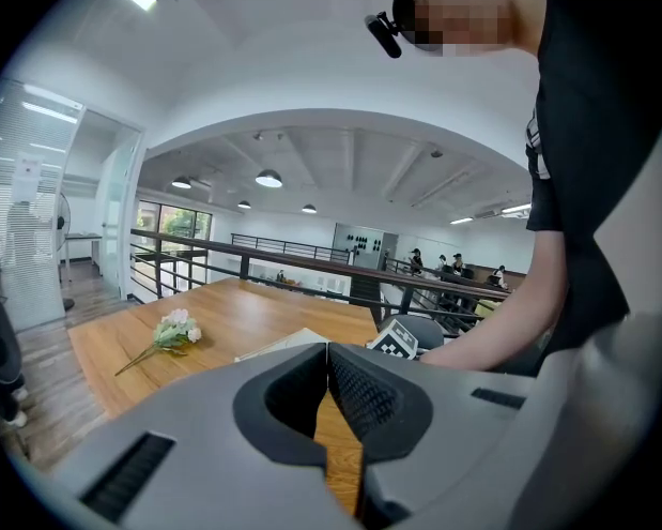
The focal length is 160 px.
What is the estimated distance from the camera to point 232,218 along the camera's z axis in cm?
653.4

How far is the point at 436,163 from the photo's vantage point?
127.68 inches

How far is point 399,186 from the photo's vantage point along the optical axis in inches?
203.62

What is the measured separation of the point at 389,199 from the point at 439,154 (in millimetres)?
3861

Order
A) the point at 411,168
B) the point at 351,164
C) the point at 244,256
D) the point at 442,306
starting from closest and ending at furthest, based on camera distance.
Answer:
the point at 244,256 < the point at 442,306 < the point at 411,168 < the point at 351,164

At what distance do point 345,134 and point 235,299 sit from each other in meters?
4.097

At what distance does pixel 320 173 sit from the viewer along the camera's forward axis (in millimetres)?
5429

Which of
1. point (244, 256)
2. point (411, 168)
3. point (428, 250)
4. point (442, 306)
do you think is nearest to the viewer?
point (244, 256)

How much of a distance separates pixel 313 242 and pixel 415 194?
4.351 m

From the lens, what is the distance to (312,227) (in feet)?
20.752

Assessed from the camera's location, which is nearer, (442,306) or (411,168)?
(442,306)

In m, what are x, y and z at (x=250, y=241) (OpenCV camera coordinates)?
(-3.512, -1.039, 6.597)

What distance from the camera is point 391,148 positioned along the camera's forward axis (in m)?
3.359

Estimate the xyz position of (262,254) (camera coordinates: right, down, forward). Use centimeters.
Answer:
(-52.9, -8.3, 118.8)

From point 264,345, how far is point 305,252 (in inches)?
239.81

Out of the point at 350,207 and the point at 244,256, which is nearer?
the point at 244,256

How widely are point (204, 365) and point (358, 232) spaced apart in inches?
247.06

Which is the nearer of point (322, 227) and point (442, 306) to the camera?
point (442, 306)

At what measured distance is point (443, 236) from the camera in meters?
5.795

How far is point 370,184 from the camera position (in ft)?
18.931

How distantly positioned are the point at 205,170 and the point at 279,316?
6.276m

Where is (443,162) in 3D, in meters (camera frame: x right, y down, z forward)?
(2.747, -2.510, 3.101)

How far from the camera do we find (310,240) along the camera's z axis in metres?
6.386
